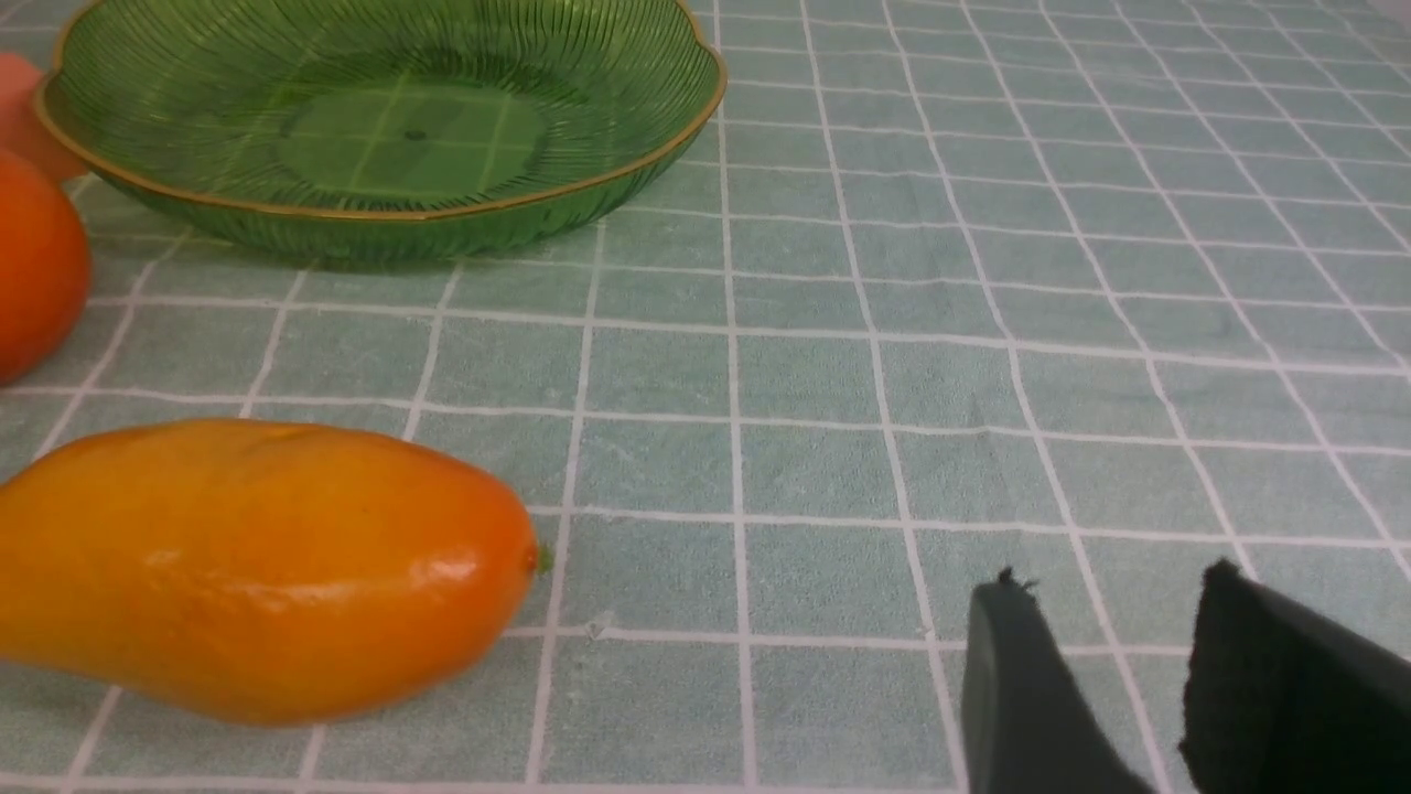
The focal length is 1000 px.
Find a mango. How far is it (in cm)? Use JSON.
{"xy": [255, 569], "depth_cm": 18.8}
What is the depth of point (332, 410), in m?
0.294
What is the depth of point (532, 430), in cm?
29.5
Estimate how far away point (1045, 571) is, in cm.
27.1
